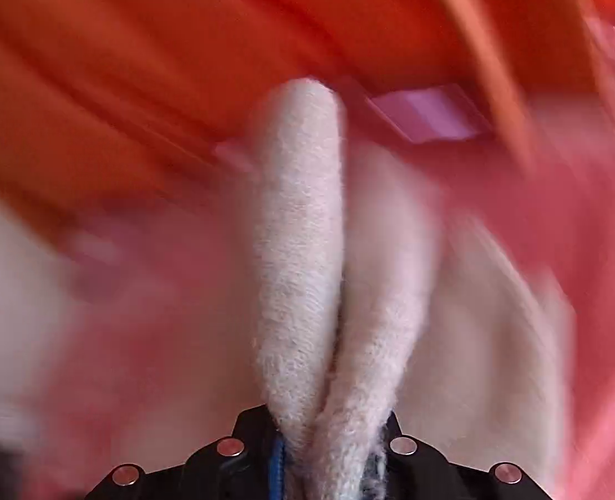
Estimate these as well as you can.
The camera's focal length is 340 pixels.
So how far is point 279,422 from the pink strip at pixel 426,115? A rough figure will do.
0.38 meters.

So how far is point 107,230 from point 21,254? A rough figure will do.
0.28 meters.

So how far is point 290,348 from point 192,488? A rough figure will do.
0.05 meters.

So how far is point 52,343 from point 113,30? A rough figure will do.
0.72 meters.

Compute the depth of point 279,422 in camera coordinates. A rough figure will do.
0.09 meters.

